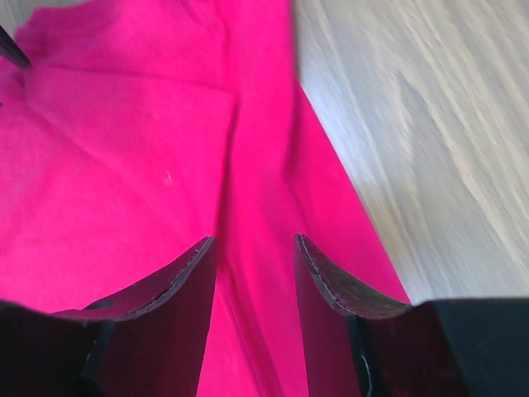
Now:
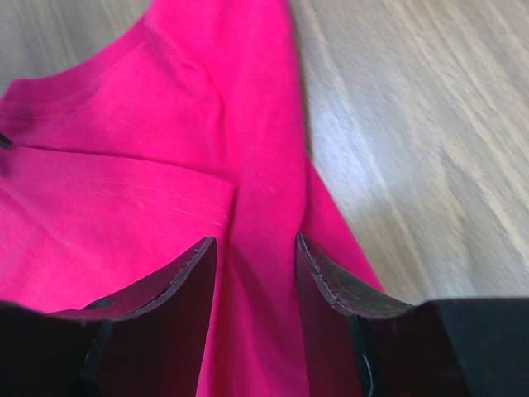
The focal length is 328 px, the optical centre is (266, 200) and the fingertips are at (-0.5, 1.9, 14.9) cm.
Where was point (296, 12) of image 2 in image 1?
out of view
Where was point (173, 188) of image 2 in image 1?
[185, 103]
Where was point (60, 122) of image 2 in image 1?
[83, 46]
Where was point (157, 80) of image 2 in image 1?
[172, 10]
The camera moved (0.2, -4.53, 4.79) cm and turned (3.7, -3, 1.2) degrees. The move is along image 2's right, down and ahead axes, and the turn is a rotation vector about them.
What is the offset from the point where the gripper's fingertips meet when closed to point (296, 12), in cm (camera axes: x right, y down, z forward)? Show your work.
Match in image 1: out of view, so can't triangulate
Depth ≈ 17.1 cm
Right of the camera = (x - centre x) · depth / focal length = (296 - 266) · 17.1 / 328 = 1.6 cm
Down from the camera = (y - centre y) · depth / focal length = (12 - 200) · 17.1 / 328 = -9.8 cm
Offset = (right, down, depth) - fingertips = (1.6, -9.8, 17.1) - (-0.5, 1.9, 14.9) = (2.1, -11.7, 2.2) cm
Between the fingers? no
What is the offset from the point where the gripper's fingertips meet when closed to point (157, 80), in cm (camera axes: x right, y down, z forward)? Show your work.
Match in image 1: (172, 10)
Lens distortion: small
Without the rotation = (172, 10) rotated by (-3.7, 3, -1.2) degrees = (190, 41)
Shift in y = 41 - 80 = -39 px
Pixels from centre = 41 - 200 = -159 px
Depth = (focal length · move down - pixels from centre · move ahead) / shift = (328 · (-4.53) - (-159) · 4.79) / (-39) = (-1485.84 - (-761.61)) / (-39) = -724.23 / (-39) = 18.6 cm
Right of the camera = (x - centre x) · depth / focal length = (157 - 266) · 18.6 / 328 = -6.2 cm
Down from the camera = (y - centre y) · depth / focal length = (80 - 200) · 18.6 / 328 = -6.8 cm
Offset = (right, down, depth) - fingertips = (-6.2, -6.8, 18.6) - (-0.5, 1.9, 14.9) = (-5.7, -8.7, 3.7) cm
Between the fingers? no
